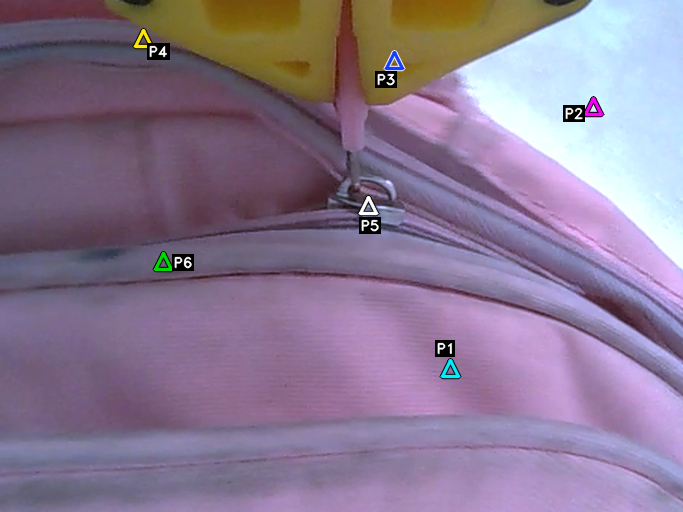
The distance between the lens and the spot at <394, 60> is 0.079 m.
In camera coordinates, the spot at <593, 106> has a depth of 0.174 m.
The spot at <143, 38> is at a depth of 0.130 m.
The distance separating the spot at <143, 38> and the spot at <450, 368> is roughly 0.094 m.
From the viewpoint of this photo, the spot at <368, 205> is 0.115 m away.
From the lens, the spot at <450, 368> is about 0.105 m away.
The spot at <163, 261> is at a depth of 0.107 m.
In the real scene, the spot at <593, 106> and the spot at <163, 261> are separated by 0.133 m, point to point.
